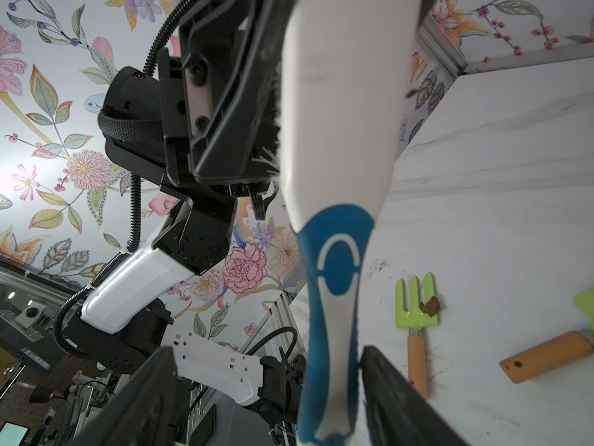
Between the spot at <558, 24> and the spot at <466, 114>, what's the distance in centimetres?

17.0 centimetres.

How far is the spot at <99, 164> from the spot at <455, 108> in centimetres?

85.0 centimetres.

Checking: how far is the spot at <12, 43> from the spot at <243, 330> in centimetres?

88.6 centimetres.

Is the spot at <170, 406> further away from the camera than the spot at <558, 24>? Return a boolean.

False

